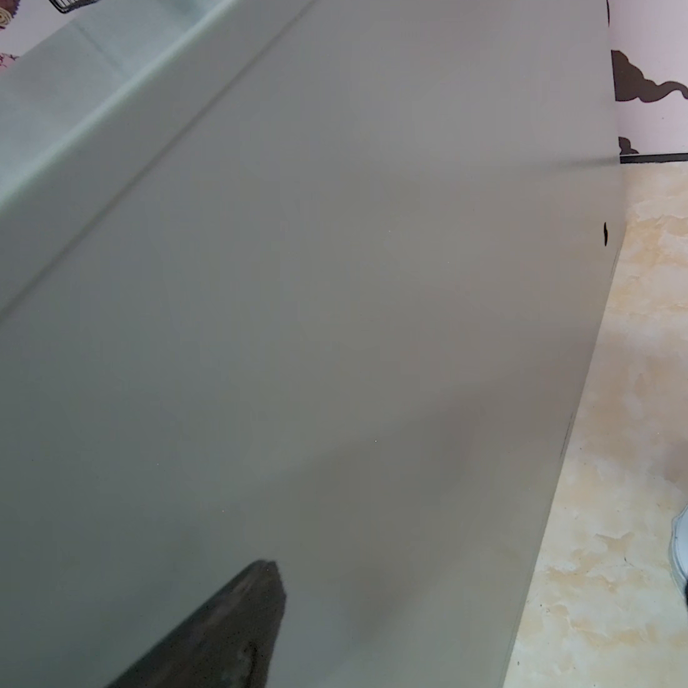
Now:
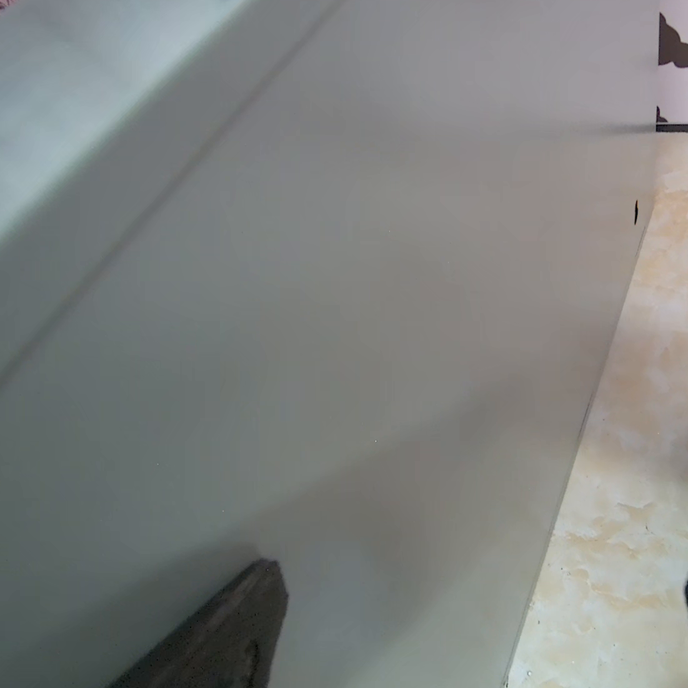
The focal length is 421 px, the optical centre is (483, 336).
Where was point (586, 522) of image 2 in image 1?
[565, 555]
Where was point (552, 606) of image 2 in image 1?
[531, 645]
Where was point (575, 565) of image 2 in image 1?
[555, 601]
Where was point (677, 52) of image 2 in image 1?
[640, 88]
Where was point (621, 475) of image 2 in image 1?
[599, 505]
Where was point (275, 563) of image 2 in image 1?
on the gripper
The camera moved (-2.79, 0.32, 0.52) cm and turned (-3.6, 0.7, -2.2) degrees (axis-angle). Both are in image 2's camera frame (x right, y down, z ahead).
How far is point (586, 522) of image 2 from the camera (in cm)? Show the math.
In image 1: (565, 555)
Lens distortion: small, but non-square pixels can throw off triangulation
Estimated depth ≈ 33.5 cm
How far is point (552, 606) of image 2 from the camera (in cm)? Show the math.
In image 1: (531, 645)
Lens distortion: small, but non-square pixels can throw off triangulation
Estimated depth ≈ 31.5 cm
